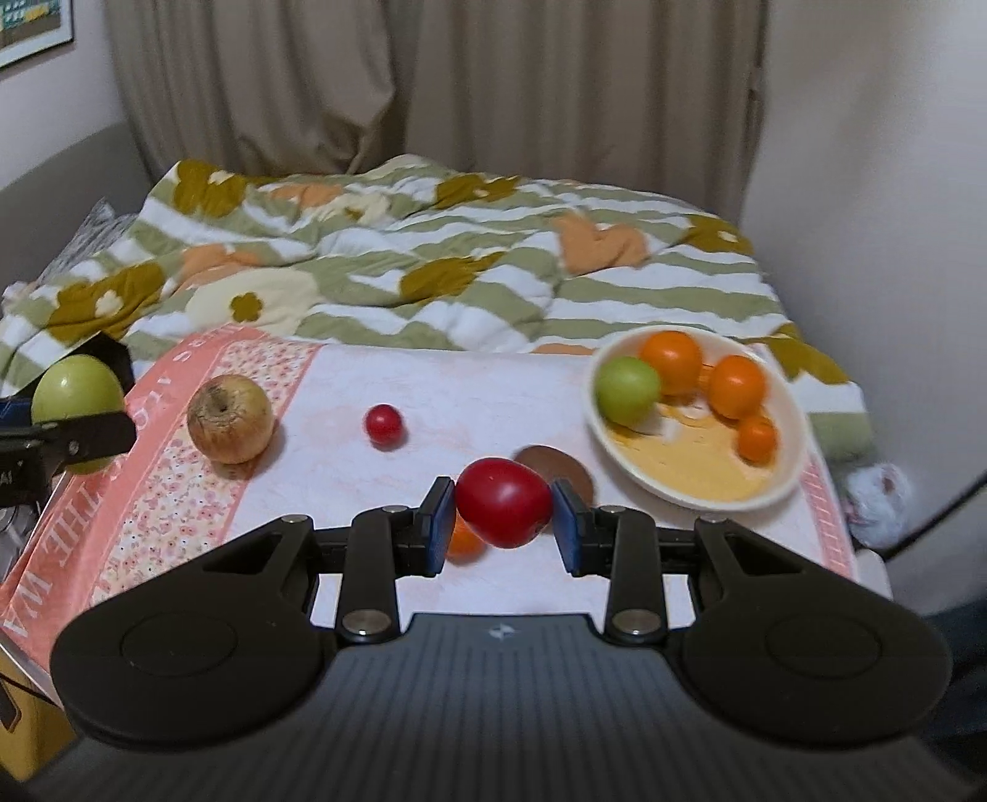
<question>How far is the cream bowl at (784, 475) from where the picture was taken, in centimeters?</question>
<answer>Around 30.4 centimeters.</answer>
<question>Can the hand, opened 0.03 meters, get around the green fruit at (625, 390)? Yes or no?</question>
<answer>No.</answer>
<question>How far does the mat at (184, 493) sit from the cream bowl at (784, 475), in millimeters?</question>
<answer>Around 478 millimeters.</answer>
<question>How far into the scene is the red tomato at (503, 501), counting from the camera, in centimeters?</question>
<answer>Around 12.9 centimeters.</answer>
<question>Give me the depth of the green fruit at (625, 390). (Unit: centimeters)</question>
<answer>Around 33.6 centimeters.</answer>
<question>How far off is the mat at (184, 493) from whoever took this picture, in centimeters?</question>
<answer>Around 30.2 centimeters.</answer>
